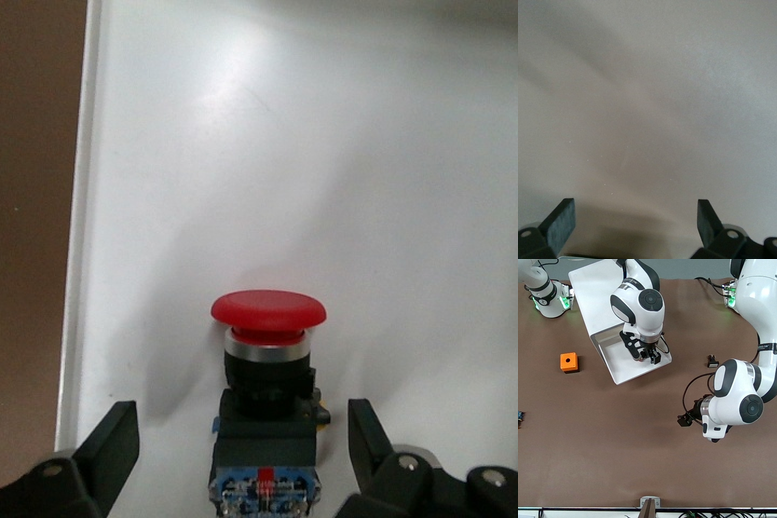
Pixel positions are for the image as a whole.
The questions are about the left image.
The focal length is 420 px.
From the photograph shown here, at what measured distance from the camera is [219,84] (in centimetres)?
15.5

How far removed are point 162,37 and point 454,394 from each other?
18.0 centimetres

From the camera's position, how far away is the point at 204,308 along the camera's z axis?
16.2cm

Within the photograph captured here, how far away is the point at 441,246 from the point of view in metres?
0.163

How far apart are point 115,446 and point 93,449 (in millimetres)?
13

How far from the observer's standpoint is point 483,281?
16.5 centimetres

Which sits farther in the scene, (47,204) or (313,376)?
(47,204)

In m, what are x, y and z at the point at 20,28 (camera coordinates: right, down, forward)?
(-0.165, -0.160, 0.292)

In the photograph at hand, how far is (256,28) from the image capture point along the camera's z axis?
0.154 metres

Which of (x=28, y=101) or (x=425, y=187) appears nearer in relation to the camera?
(x=425, y=187)

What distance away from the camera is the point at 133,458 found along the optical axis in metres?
0.148

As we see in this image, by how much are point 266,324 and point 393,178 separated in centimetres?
7.8

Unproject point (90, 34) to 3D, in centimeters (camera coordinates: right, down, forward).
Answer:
(-5.7, -7.7, 14.4)

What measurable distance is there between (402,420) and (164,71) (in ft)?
0.542

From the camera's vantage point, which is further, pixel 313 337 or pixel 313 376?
pixel 313 337

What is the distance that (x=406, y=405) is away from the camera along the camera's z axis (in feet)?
0.553

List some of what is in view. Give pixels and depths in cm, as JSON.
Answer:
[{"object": "button", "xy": [265, 405], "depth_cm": 13.4}]

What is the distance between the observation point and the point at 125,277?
0.160 m
